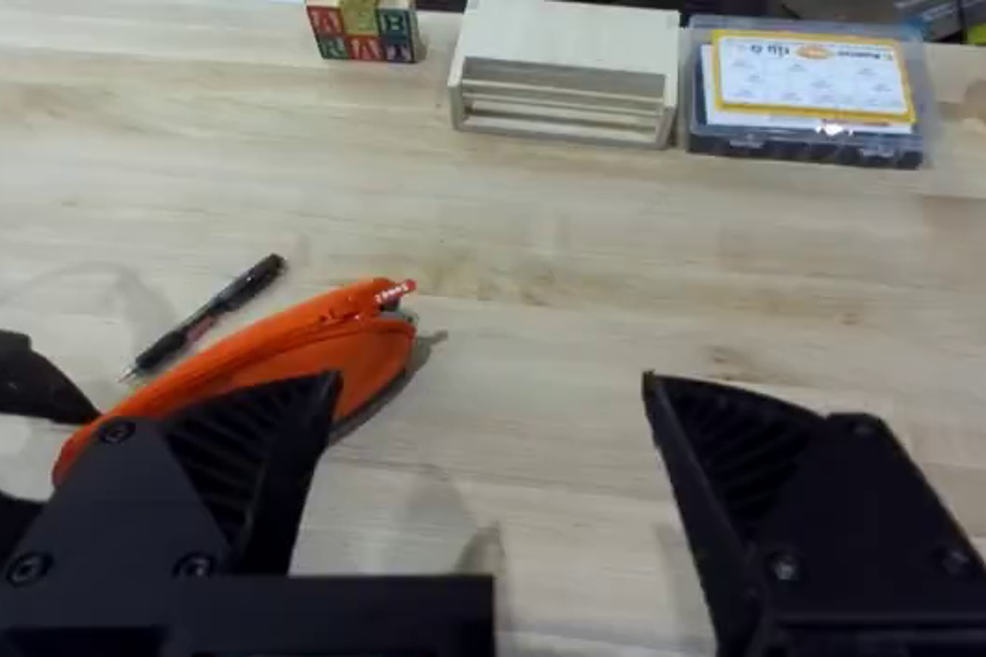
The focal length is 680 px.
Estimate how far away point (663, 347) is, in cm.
49.7
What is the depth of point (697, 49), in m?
0.583
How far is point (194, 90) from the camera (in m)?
0.623
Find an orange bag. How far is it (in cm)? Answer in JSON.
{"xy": [342, 333], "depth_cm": 41.4}
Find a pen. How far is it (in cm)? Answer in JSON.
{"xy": [264, 271], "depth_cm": 52.2}
